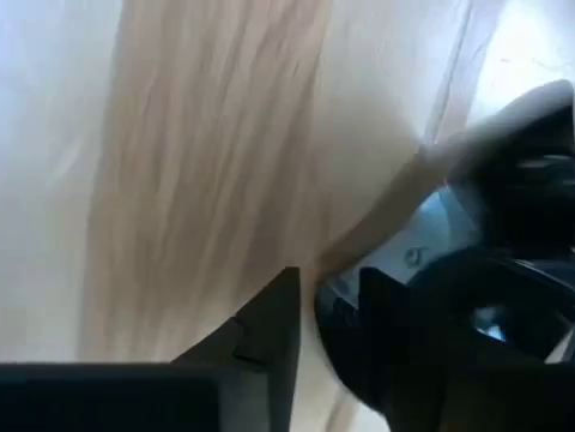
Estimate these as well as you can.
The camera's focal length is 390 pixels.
Depth check: which is nearer the camera, the spot at pixel column 382, row 95 or the plate seen at column 498, row 300?
The spot at pixel column 382, row 95
depth of the spot at pixel column 347, row 231
114 mm
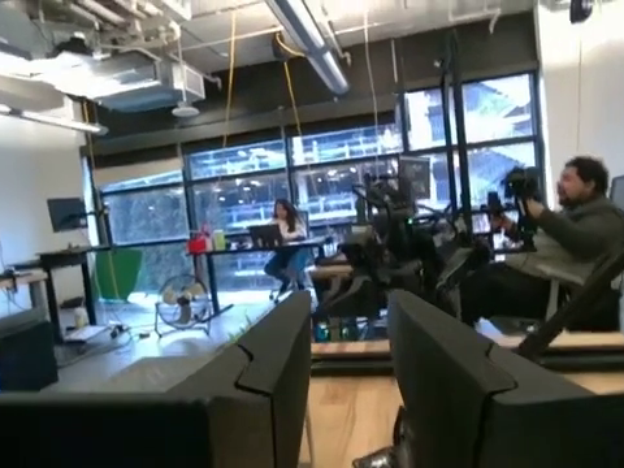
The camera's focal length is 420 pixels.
Depth check: which is nearer the camera, the spot at pixel column 284, row 185 or the person seen at column 576, row 241?
The person seen at column 576, row 241
depth of the spot at pixel column 133, row 82
3821 mm
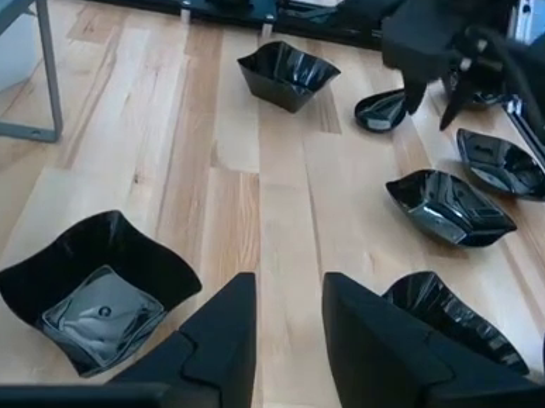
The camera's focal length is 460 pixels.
Depth check: which is nearer the camera, the wavy plate seen at column 97, row 294 or the spot at pixel column 164, row 68?
The wavy plate seen at column 97, row 294
depth of the spot at pixel column 264, row 208
368 mm
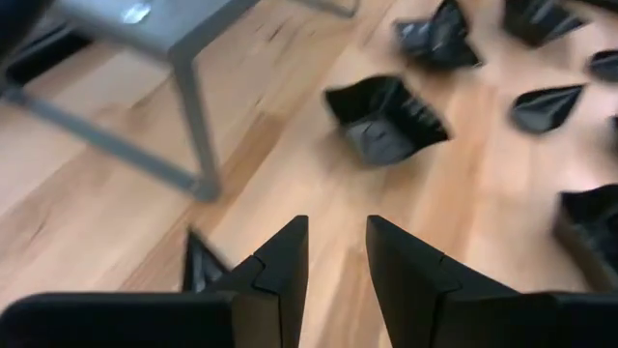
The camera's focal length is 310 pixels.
Depth check: which is nearer the camera, the spot at pixel column 336, row 277 or the wavy square plate seen at column 386, row 119?
The spot at pixel column 336, row 277
depth of the spot at pixel column 258, row 195
240 mm
